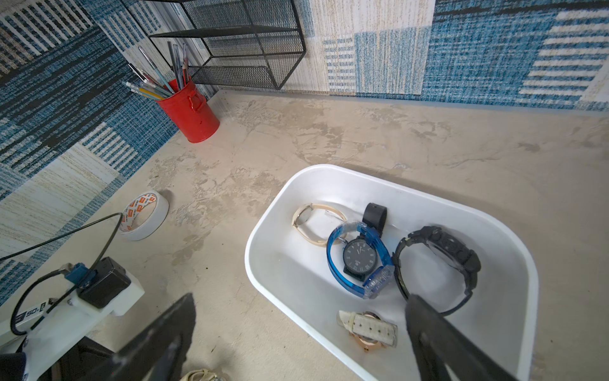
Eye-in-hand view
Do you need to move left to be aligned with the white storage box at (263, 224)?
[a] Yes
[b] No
[a] Yes
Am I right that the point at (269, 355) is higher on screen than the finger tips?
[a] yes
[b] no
[b] no
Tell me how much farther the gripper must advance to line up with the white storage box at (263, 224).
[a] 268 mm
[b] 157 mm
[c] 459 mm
[b] 157 mm
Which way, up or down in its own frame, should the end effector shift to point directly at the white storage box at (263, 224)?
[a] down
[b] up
[a] down
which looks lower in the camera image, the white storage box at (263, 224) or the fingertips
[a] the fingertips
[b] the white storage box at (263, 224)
[a] the fingertips
